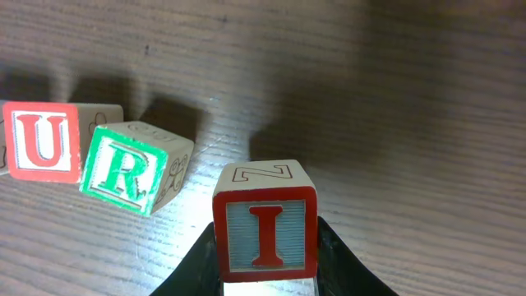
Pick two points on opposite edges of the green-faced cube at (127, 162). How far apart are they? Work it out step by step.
Physical size: about 3.9 cm
Edge pixels: (89, 150), (182, 181)
Apparent size = sqrt((182 - 89)^2 + (181 - 150)^2) = 98 px
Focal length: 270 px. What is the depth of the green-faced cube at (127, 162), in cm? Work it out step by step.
Depth = focal length * physical size / apparent size = 270 * 3.9 / 98 = 10.7 cm
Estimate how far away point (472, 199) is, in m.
0.120
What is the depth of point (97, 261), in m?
0.140
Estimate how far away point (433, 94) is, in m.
0.115
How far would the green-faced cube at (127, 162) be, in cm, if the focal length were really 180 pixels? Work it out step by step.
Depth = focal length * physical size / apparent size = 180 * 3.9 / 98 = 7.2 cm
